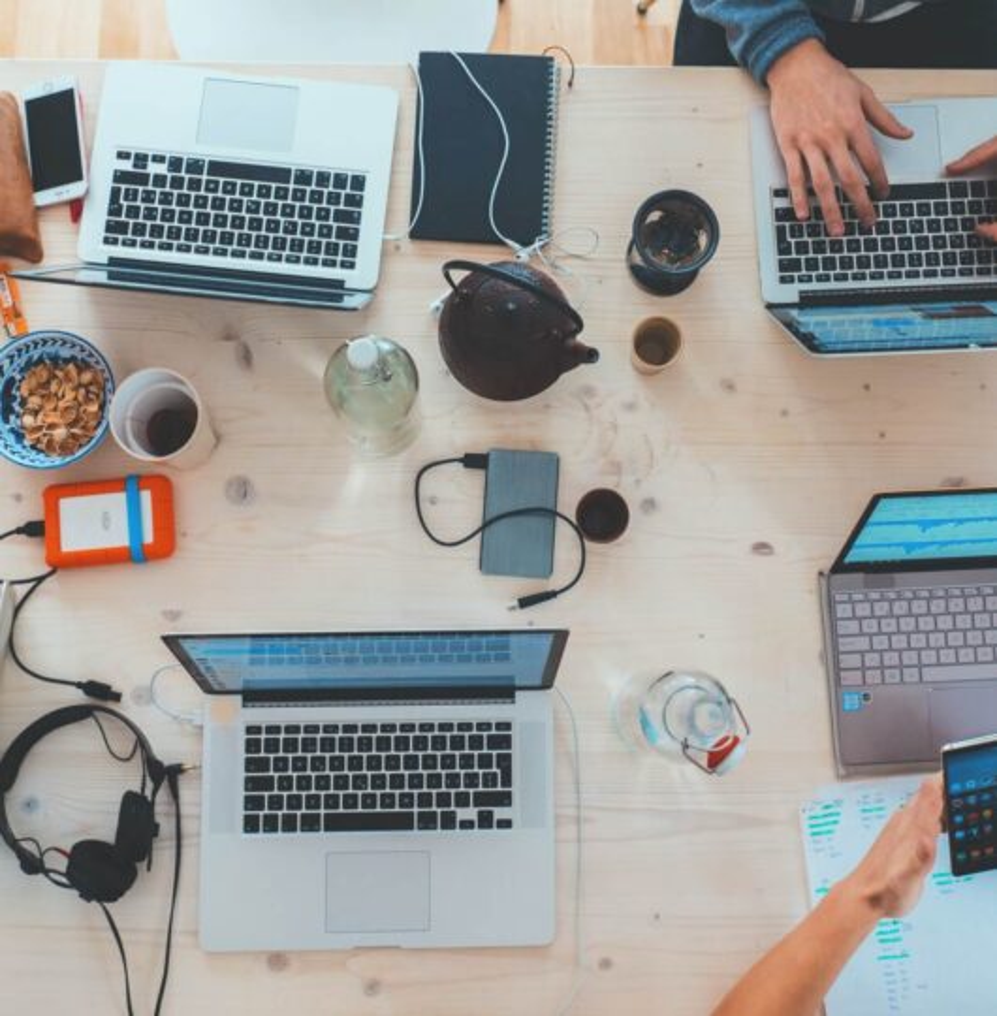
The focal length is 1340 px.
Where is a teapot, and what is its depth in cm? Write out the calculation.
Position in the image: (508, 330)
Edges: (443, 269), (570, 369)
Size in the image = √((570 − 443)² + (369 − 269)²) = 162 px
True size ≈ 15.6 cm
Depth = focal length × true size ÷ size in the image = 1340 × 15.6 ÷ 162 = 129.0 cm
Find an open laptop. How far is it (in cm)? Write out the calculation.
Position in the image: (375, 789)
Edges: (205, 793), (552, 785)
Size in the image = √((552 − 205)² + (793 − 785)²) = 347 px
True size ≈ 35.2 cm
Depth = focal length × true size ÷ size in the image = 1340 × 35.2 ÷ 347 = 135.9 cm
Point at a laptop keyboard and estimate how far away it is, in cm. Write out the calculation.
Position in the image: (377, 777)
Edges: (243, 779), (510, 774)
Size in the image = √((510 − 243)² + (779 − 774)²) = 267 px
True size ≈ 27.3 cm
Depth = focal length × true size ÷ size in the image = 1340 × 27.3 ÷ 267 = 137.0 cm
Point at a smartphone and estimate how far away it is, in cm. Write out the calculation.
Position in the image: (55, 140)
Edges: (51, 81), (59, 202)
Size in the image = √((59 − 51)² + (202 − 81)²) = 121 px
True size ≈ 13.0 cm
Depth = focal length × true size ÷ size in the image = 1340 × 13.0 ÷ 121 = 144.0 cm
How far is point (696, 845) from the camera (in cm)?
137.4
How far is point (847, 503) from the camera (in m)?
1.438
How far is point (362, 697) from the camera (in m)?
1.371
